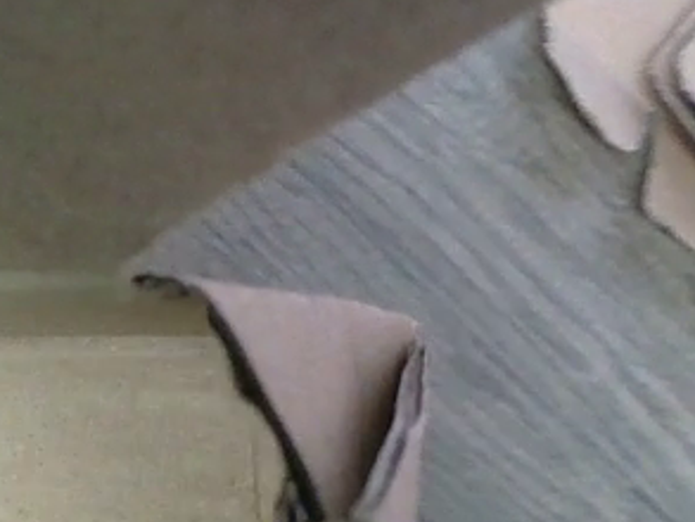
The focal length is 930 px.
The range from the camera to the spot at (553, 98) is 34 centimeters.
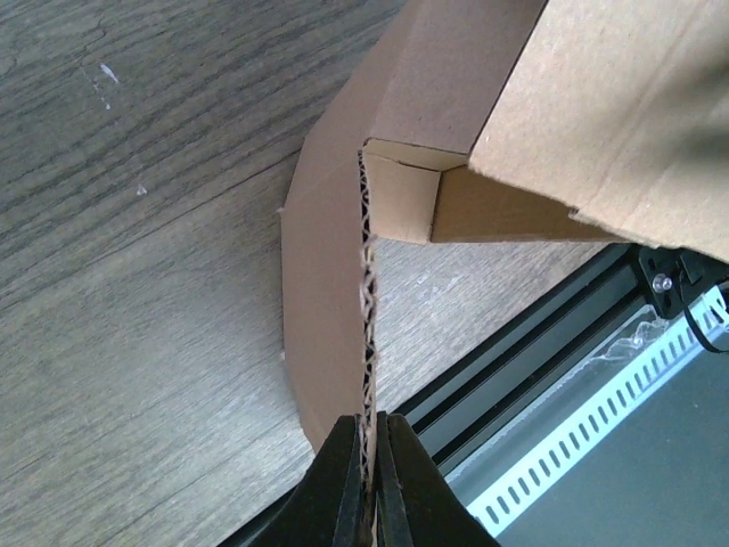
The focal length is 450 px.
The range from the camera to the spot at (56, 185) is 23 centimeters.
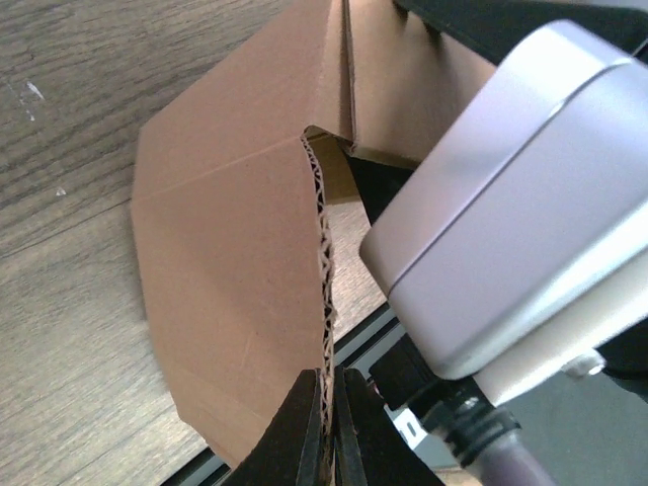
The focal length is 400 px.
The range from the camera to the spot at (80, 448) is 25 centimeters.
